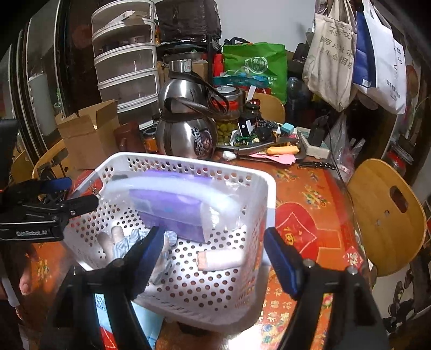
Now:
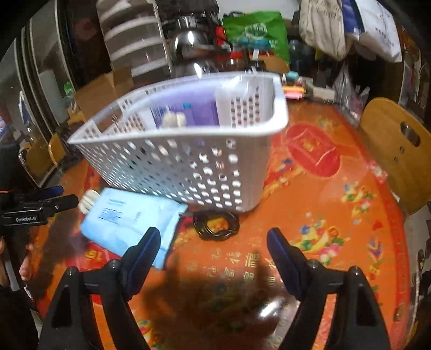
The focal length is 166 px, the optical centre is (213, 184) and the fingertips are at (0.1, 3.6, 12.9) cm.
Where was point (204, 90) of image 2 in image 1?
[189, 198]
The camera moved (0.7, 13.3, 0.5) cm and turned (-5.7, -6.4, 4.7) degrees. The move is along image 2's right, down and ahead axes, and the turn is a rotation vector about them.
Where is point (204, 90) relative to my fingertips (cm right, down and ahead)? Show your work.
In image 1: (189, 198)
Lens distortion: too large to triangulate
Estimated depth ≈ 20.7 cm
Right of the camera ≈ -1.3 cm
Down from the camera ≈ -13.5 cm
Offset = (right, down, depth) − fingertips = (-1.3, -13.5, 20.7) − (0.1, 3.6, 12.9) = (-1.4, -17.1, 7.8) cm
If I closed now, would that point be between the fingertips? no
